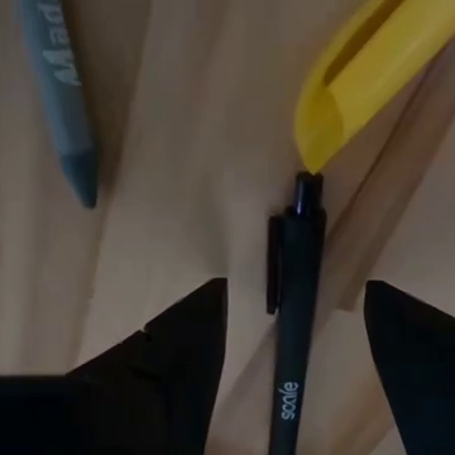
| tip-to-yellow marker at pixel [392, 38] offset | 1 cm right; 6 cm up; 2 cm back |
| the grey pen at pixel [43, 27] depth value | 7 cm |
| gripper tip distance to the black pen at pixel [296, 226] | 2 cm |
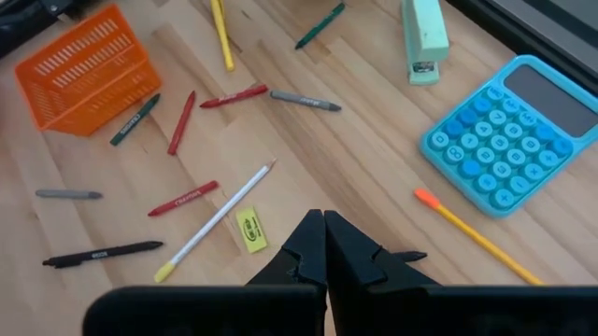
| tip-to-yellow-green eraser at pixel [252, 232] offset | 6 cm left; 12 cm down; 18 cm forward |
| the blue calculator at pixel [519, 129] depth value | 30 cm |
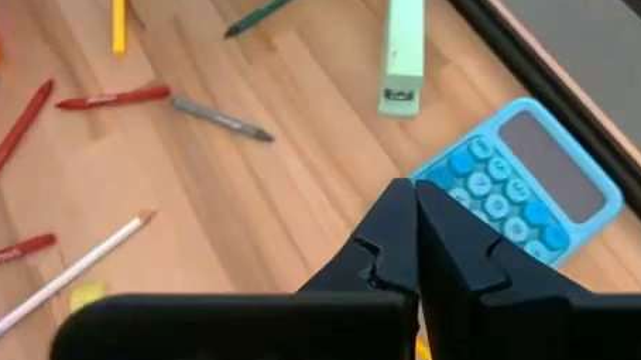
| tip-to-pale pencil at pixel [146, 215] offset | 18 cm left; 13 cm down; 19 cm forward |
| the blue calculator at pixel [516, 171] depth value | 34 cm |
